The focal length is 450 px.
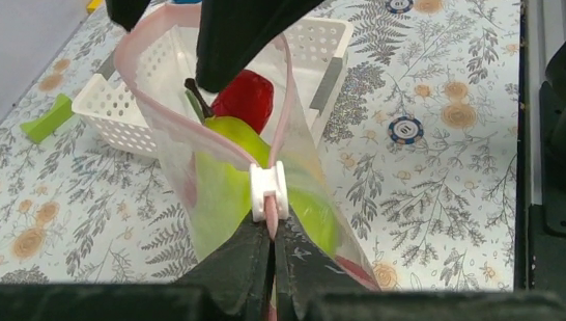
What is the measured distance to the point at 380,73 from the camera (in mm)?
589

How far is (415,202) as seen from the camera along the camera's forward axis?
1.543 ft

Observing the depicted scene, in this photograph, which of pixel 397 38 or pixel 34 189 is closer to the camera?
pixel 34 189

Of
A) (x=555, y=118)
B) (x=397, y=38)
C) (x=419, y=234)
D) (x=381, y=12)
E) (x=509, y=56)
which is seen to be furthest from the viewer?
(x=381, y=12)

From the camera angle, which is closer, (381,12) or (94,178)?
(94,178)

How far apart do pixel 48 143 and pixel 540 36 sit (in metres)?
0.68

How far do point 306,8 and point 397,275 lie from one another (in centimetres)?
32.8

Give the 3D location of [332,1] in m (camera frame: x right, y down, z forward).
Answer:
(0.077, -0.250, 0.699)

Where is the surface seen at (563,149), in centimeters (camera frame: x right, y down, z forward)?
(27.6, -1.1, 43.8)

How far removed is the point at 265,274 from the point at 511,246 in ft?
1.33

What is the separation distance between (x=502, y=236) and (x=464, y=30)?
12.16 inches

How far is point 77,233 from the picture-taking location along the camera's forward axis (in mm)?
522

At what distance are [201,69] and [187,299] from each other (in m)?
0.13

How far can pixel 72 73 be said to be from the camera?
0.71m

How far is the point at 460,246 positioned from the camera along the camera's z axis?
1.424 ft

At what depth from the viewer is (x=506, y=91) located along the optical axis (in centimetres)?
53.4

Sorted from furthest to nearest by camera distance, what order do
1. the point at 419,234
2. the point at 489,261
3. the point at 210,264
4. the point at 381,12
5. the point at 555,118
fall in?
the point at 381,12 → the point at 555,118 → the point at 419,234 → the point at 489,261 → the point at 210,264

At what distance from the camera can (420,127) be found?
52.6 centimetres

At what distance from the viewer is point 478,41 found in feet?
1.94

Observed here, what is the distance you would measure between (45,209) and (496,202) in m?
0.52

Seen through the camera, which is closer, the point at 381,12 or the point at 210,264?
the point at 210,264

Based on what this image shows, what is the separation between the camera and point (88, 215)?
53.4 centimetres

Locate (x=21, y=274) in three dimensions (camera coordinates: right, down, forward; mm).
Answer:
(-298, 130, 502)
